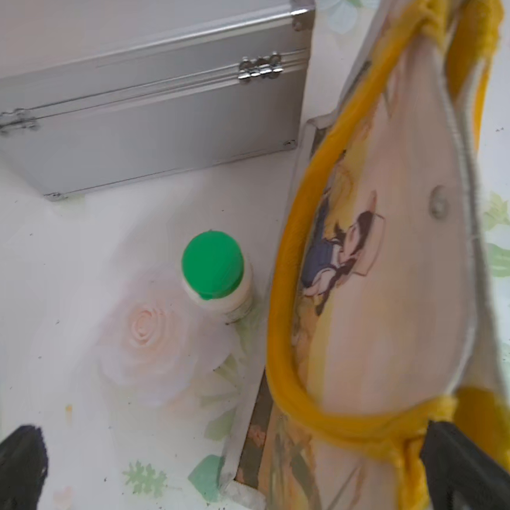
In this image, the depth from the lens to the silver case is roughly 25.4 cm.
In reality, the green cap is 3.9 cm wide.
